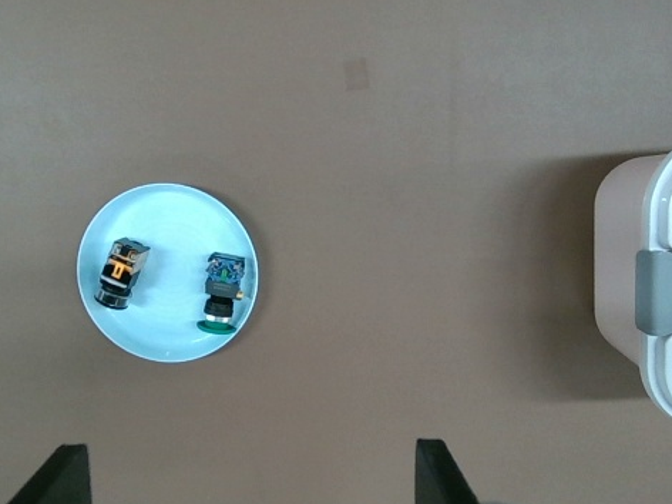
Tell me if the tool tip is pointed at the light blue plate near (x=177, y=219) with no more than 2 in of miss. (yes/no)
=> No
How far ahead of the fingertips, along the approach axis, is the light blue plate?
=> 16.0 in
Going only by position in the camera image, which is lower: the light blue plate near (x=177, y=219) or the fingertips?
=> The fingertips
